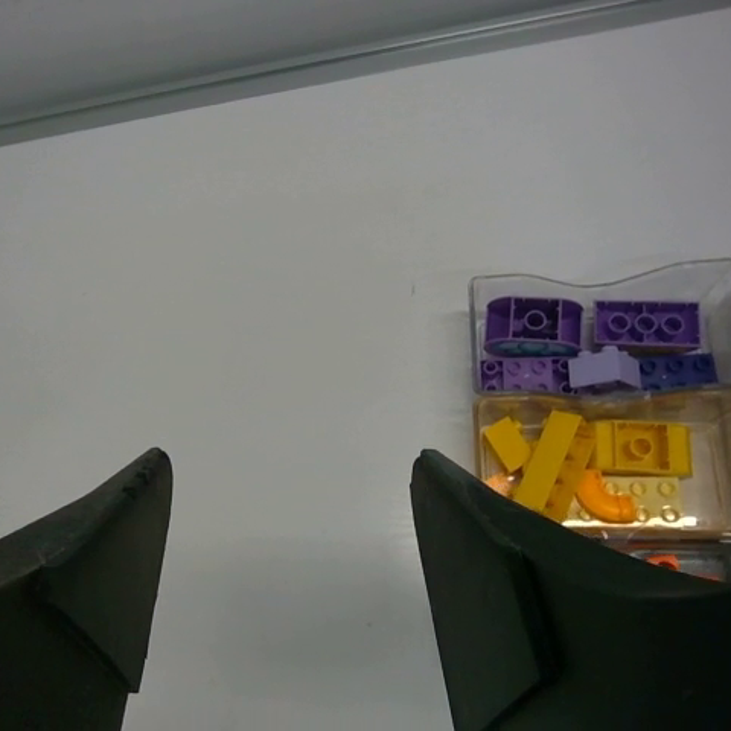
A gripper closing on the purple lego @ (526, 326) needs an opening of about 38 mm.
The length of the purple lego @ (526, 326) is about 60 mm.
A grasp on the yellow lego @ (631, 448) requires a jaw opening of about 33 mm.
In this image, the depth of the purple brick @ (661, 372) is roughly 387 mm.
